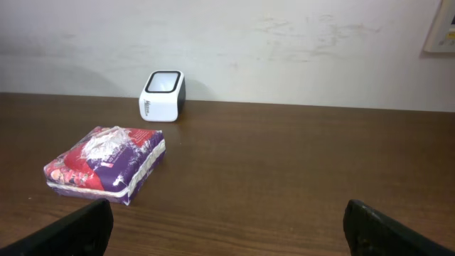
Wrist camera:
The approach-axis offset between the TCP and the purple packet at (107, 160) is 18.9 cm.
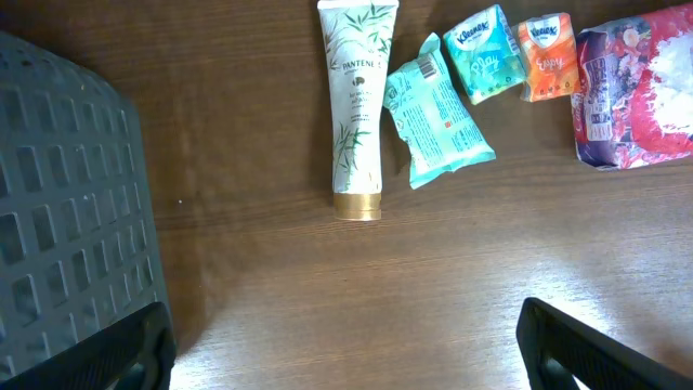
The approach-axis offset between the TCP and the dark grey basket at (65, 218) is 12.9 cm.
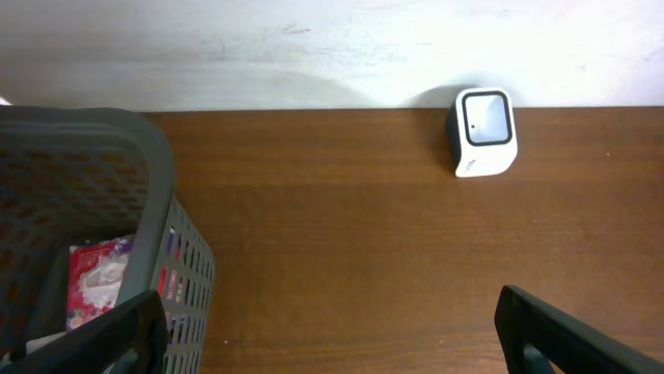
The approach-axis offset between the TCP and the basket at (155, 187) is 14.7 cm.
